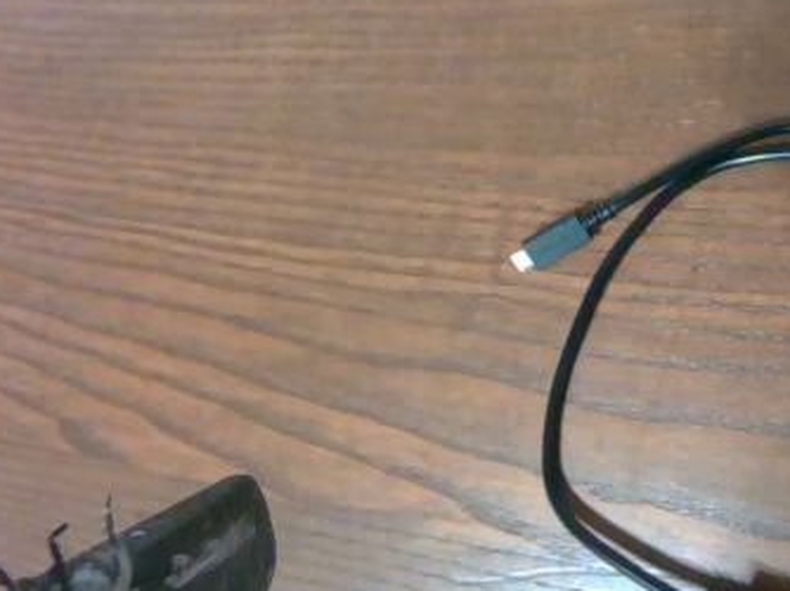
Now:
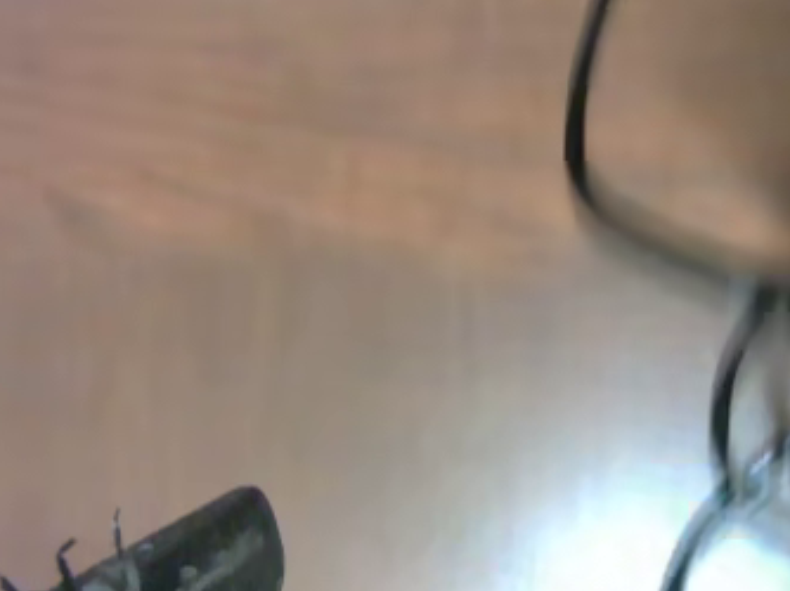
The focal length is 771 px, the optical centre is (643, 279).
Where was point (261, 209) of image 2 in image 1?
[264, 469]
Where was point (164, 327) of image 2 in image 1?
hidden
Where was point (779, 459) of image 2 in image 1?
out of view
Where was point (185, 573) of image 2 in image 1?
on the gripper
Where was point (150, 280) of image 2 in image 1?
hidden
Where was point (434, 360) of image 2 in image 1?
out of view
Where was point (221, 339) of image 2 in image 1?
hidden
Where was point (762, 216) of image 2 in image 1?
[709, 539]
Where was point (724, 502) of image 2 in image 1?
out of view
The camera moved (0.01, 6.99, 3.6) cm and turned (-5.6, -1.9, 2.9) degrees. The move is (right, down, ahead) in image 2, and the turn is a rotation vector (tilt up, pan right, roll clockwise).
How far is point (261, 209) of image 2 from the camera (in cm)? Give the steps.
In image 1: (264, 469)
Lens distortion: small
With the camera's turn undone = (264, 469) rotated by (5.6, 1.9, -2.9) degrees = (310, 406)
Disparity in y = 406 − 209 = 197 px
Pixels from centre = 406 − 279 = 127 px
Depth = (focal length × move down − pixels from centre × move ahead) / disparity = (771 × 6.99 − 127 × 3.6) / 197 = (5389.29 − 457.2) / 197 = 4932.09 / 197 = 25.0 cm
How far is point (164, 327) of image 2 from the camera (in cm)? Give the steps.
In image 1: hidden, so can't triangulate
Estimated depth ≈ 25.9 cm
